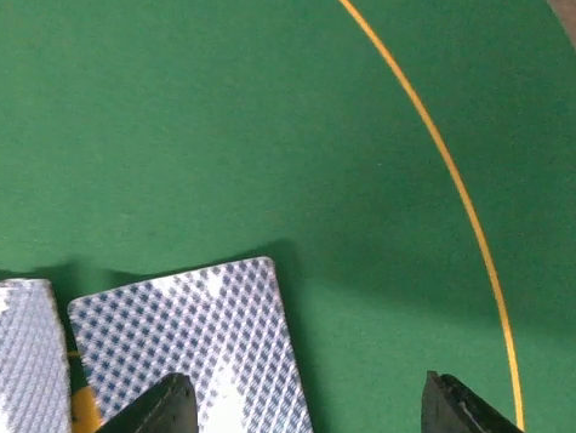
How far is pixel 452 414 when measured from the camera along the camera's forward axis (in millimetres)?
76

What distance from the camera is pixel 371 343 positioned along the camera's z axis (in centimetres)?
12.5

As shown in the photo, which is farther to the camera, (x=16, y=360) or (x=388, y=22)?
(x=16, y=360)

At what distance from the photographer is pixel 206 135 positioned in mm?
131

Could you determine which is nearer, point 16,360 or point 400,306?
point 400,306

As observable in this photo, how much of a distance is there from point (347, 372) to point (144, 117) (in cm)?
9.1

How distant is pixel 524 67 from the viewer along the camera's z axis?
0.113 metres

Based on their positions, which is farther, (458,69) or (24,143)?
(24,143)

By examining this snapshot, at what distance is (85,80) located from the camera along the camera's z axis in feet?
0.453

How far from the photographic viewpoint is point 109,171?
0.454 ft

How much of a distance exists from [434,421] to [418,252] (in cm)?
4.5

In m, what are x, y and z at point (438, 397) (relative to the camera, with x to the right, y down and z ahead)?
(0.027, 0.033, 0.084)

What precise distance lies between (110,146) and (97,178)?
0.41 inches

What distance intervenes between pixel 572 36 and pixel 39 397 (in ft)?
0.578

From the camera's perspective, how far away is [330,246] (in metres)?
0.126

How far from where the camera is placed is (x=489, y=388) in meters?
0.119

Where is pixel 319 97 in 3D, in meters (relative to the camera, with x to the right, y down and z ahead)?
(0.008, -0.031, 0.124)

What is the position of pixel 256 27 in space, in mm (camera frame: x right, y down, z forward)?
(-8, -50, 126)

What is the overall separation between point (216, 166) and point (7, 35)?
0.076m

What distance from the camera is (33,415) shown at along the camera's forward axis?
143 mm

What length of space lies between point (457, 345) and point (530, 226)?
3.5 centimetres
